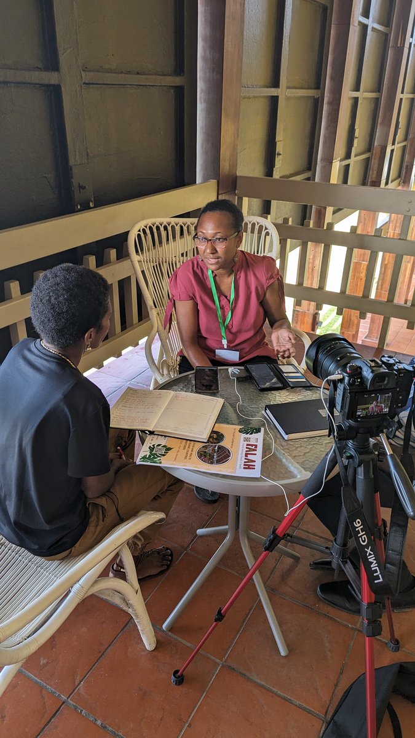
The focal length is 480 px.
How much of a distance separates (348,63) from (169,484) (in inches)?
223

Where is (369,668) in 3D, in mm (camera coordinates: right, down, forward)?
(353, 653, 1049)

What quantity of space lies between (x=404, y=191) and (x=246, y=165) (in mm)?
2051

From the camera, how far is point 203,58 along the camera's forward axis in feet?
9.14

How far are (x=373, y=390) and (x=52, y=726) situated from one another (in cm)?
117

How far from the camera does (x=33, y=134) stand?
205 cm

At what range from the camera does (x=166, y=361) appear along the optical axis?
84.4 inches

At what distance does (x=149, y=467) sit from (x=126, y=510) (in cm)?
14

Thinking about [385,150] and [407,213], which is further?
[385,150]

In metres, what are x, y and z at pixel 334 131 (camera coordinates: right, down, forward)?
(1.46, -2.73, 5.52)

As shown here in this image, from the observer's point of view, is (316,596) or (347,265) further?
(347,265)

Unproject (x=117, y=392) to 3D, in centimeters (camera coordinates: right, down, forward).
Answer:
(-54, 14, 288)

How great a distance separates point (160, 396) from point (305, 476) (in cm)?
51

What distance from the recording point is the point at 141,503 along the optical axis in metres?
1.35

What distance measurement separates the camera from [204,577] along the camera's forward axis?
154 centimetres

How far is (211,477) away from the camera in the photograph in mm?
1178

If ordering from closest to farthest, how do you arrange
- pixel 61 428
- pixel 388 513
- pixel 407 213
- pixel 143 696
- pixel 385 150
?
pixel 61 428 → pixel 143 696 → pixel 388 513 → pixel 407 213 → pixel 385 150

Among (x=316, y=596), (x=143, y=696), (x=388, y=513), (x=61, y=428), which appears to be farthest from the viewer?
(x=388, y=513)

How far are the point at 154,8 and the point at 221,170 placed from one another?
88 centimetres

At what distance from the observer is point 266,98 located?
14.2 feet

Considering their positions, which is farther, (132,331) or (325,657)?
(132,331)

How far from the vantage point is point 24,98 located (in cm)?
197

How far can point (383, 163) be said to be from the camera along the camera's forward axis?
755cm
